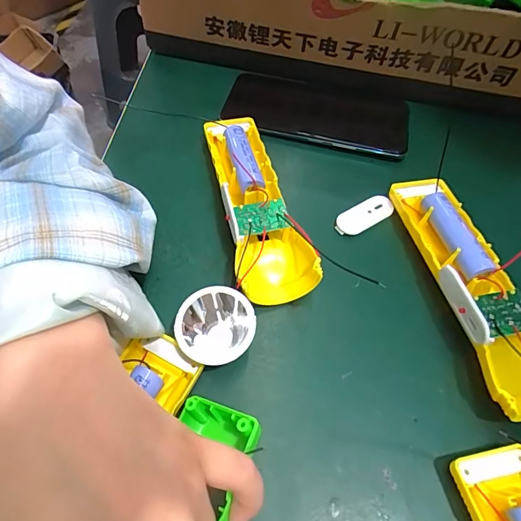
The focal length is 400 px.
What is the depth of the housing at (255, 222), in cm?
29.3
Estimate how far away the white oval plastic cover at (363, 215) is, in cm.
30.2
